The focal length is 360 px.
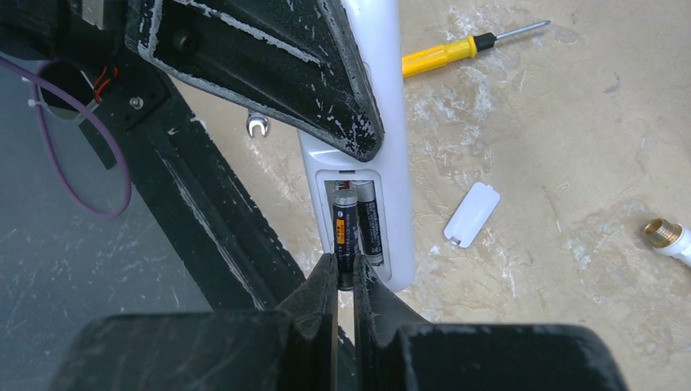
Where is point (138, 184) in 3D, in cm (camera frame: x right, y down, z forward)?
(-24.2, -1.8, 39.7)

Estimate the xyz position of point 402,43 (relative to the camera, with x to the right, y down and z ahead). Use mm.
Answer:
(49, -150, 338)

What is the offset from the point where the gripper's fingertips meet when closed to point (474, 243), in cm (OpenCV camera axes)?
(11.7, 1.5, 18.4)

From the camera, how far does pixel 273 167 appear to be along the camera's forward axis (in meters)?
0.367

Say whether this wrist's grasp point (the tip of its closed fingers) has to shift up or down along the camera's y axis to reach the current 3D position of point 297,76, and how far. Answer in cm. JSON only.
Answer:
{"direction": "up", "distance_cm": 6.7}

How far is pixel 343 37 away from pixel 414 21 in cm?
26.7

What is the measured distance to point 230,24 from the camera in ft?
0.357

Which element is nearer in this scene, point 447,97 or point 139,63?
point 447,97

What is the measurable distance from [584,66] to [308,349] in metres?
0.367

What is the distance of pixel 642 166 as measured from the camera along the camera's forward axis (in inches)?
11.96

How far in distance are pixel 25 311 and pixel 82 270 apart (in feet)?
0.330

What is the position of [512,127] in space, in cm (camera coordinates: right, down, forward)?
(14.6, -6.7, 32.3)

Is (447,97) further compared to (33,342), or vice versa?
(33,342)

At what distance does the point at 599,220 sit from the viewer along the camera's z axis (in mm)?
312

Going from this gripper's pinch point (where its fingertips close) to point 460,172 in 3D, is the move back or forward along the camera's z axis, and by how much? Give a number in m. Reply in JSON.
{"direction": "forward", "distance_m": 0.184}

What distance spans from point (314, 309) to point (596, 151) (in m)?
0.327

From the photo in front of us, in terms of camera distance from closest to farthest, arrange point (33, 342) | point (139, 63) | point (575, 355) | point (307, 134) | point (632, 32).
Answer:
point (575, 355) < point (307, 134) < point (632, 32) < point (139, 63) < point (33, 342)

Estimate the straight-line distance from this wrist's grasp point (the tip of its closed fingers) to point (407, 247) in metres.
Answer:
0.031

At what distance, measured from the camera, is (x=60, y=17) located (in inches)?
12.65

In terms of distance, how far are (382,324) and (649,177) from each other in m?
0.343

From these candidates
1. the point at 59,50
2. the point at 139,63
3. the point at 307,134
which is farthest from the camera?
the point at 139,63

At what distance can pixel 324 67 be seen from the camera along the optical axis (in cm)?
11.3

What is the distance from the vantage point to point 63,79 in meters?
0.401

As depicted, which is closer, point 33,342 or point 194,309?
point 194,309

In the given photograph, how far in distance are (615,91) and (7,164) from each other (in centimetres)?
66.6

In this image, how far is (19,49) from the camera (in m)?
0.306

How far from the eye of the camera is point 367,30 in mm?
114
